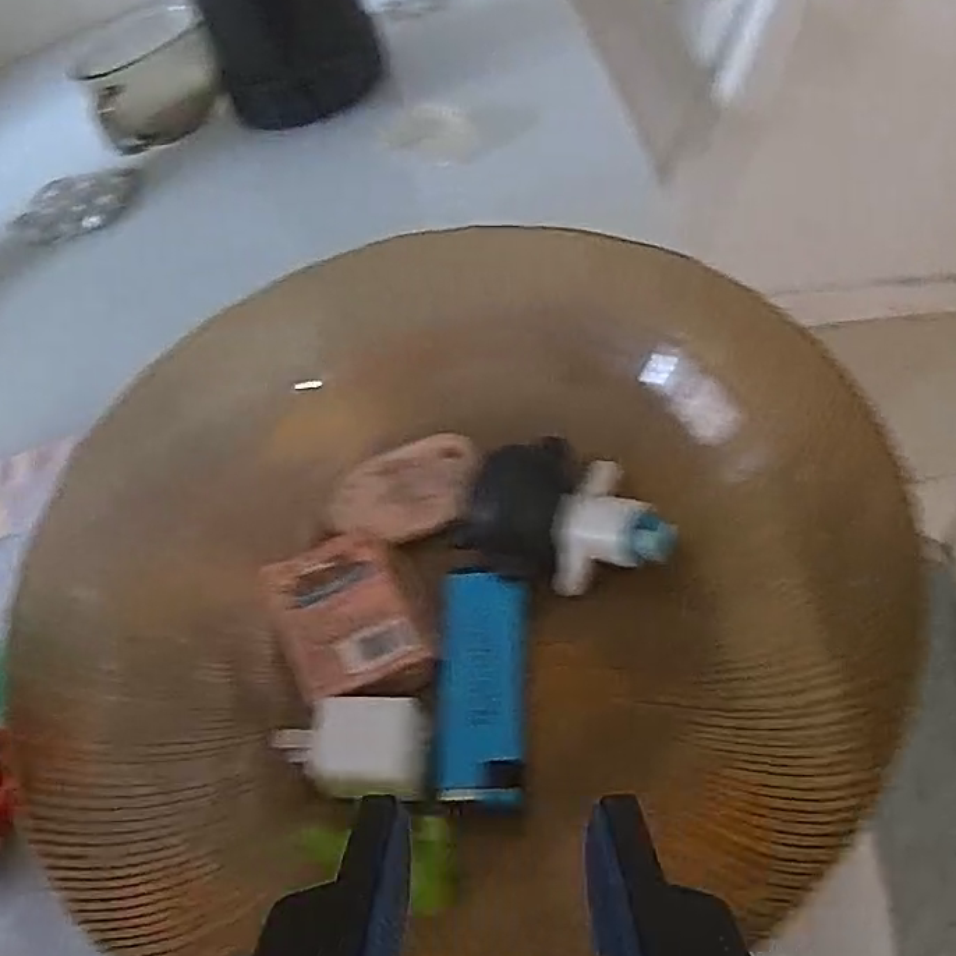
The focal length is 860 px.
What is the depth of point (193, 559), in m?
0.296
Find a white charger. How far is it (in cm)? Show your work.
Location: (369, 744)
Endpoints: (300, 746), (428, 746)
Apparent size = 428 - 300 = 128 px
True size ≈ 3.9 cm
Depth = focal length · true size / apparent size = 860 · 3.9 / 128 = 26.2 cm
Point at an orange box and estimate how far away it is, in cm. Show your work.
Location: (342, 612)
Endpoints: (279, 644), (418, 598)
Apparent size = √((418 - 279)² + (644 - 598)²) = 146 px
True size ≈ 4.8 cm
Depth = focal length · true size / apparent size = 860 · 4.8 / 146 = 28.3 cm
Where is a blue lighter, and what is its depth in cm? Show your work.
Location: (481, 682)
Endpoints: (435, 689), (525, 692)
Apparent size = √((525 - 435)² + (692 - 689)²) = 90 px
True size ≈ 2.8 cm
Depth = focal length · true size / apparent size = 860 · 2.8 / 90 = 26.8 cm
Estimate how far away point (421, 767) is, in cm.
25.3
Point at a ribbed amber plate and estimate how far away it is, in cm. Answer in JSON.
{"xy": [690, 730], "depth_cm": 25.5}
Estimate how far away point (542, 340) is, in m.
0.292
